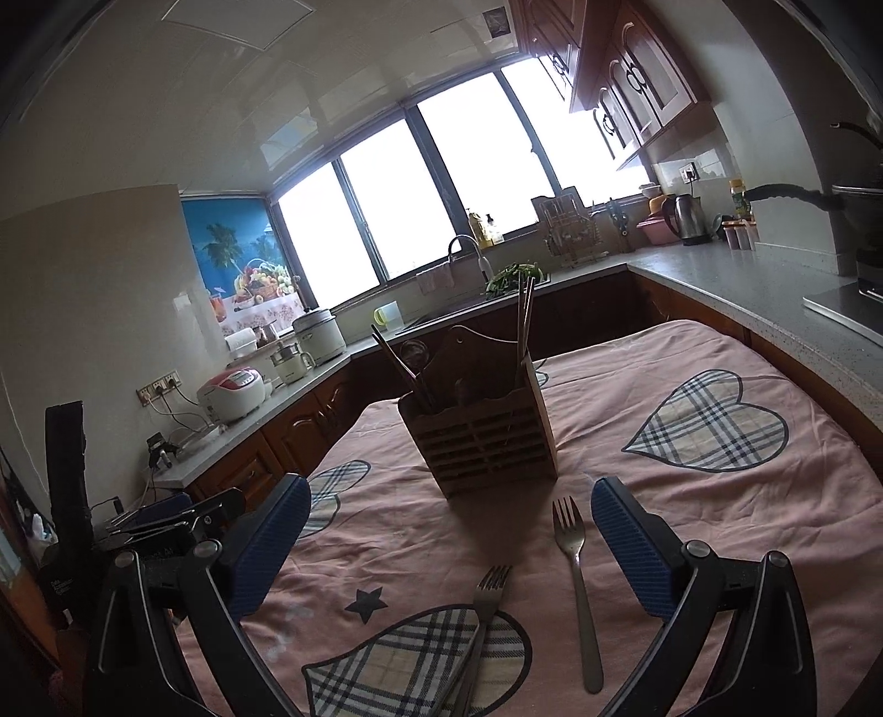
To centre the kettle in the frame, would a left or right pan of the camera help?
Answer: right
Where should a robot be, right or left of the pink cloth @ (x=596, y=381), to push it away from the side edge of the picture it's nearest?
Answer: right
